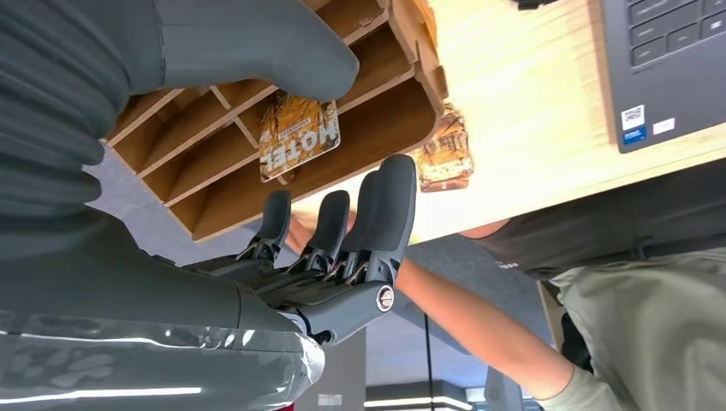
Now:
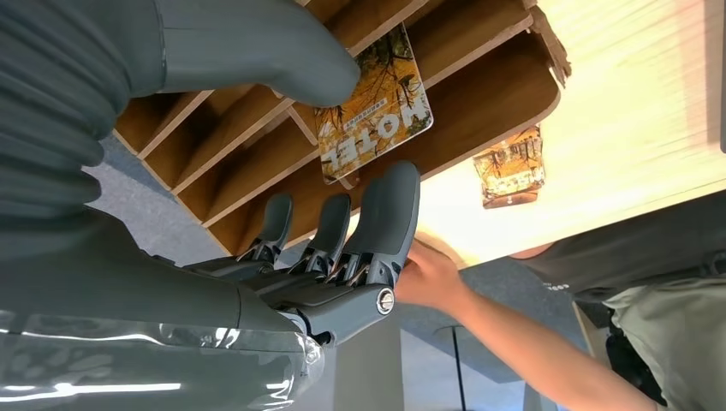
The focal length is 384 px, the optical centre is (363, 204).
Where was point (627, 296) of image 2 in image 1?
[569, 276]
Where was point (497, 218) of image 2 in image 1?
[436, 201]
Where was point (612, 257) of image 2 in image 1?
[555, 239]
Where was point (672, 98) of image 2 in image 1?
[576, 104]
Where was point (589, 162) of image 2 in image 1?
[511, 155]
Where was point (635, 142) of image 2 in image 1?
[549, 139]
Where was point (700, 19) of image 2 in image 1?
[590, 39]
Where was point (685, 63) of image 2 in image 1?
[583, 75]
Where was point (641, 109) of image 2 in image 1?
[551, 111]
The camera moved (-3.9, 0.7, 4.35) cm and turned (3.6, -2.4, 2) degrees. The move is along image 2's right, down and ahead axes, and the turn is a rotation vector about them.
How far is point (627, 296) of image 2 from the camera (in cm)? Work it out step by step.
Same point in image 1: (569, 276)
Lens distortion: small
Corrected for the turn = (569, 276) rotated by (-3.6, 2.4, -2) degrees = (596, 296)
Parallax in x = 596 - 627 = -31 px
Pixels from centre = 596 - 363 = 233 px
Depth = (focal length · move right - pixels from centre · move ahead) / parallax = (384 · (-3.9) - 233 · 4.35) / (-31) = (-1497.6 - 1013.55) / (-31) = -2511.15 / (-31) = 81.0 cm
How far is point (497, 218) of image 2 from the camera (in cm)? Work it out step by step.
Same point in image 1: (436, 201)
Lens distortion: small
Corrected for the turn = (436, 201) rotated by (-3.6, 2.4, -2) degrees = (453, 222)
Parallax in x = 453 - 497 = -44 px
Pixels from centre = 453 - 363 = 90 px
Depth = (focal length · move right - pixels from centre · move ahead) / parallax = (384 · (-3.9) - 90 · 4.35) / (-44) = (-1497.6 - 391.5) / (-44) = -1889.1 / (-44) = 42.9 cm
